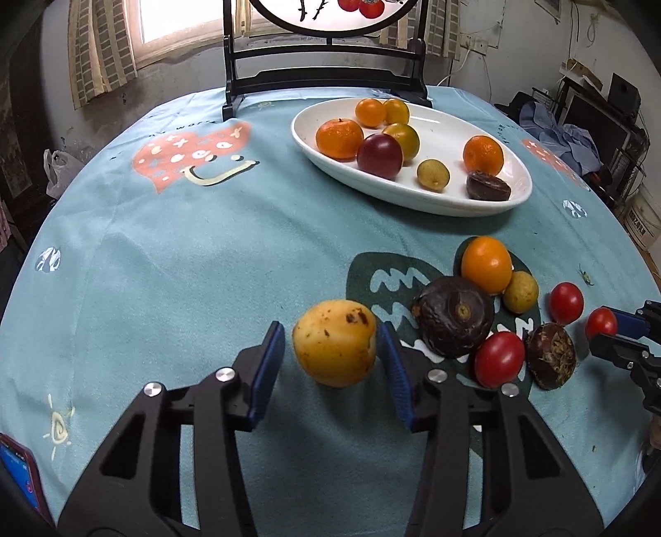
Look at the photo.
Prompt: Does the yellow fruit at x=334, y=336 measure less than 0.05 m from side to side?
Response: yes

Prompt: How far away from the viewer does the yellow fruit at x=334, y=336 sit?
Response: roughly 3.7 in

